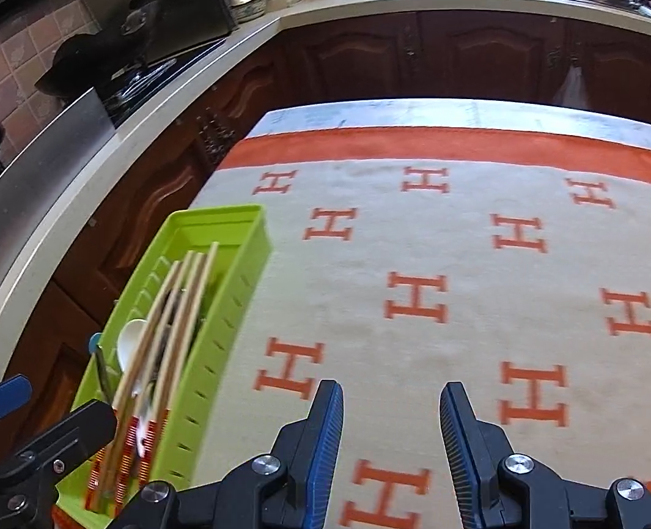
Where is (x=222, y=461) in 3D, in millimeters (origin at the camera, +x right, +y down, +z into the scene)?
(-79, 137, 236)

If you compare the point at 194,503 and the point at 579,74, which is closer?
the point at 194,503

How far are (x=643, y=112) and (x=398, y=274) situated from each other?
3.262 feet

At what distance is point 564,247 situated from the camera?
27.8 centimetres

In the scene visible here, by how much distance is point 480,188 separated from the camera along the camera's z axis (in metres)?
0.35

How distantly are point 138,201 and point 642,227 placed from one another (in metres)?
0.65

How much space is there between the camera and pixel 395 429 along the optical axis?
8.71 inches

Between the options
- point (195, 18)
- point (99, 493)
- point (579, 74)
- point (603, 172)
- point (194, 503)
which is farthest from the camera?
point (195, 18)

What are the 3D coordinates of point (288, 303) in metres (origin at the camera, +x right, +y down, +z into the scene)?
(-0.032, 0.032, 0.315)

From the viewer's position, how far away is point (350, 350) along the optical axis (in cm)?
27.0

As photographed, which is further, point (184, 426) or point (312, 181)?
point (312, 181)

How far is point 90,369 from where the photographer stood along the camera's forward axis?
0.27 metres

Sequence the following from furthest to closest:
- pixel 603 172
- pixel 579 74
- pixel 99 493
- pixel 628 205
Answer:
pixel 579 74, pixel 603 172, pixel 628 205, pixel 99 493

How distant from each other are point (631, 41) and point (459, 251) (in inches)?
34.96

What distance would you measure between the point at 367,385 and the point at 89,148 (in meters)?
0.51

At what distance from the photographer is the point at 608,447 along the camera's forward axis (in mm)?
166

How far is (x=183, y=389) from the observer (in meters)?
0.23

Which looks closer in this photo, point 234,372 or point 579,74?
point 234,372

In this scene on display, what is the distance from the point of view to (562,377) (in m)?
0.21

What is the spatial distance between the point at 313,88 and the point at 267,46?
0.689 ft

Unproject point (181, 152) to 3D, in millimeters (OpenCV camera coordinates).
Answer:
(-259, -199, 612)

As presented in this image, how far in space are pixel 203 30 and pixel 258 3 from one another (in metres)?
0.22

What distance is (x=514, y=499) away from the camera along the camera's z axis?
0.06 meters
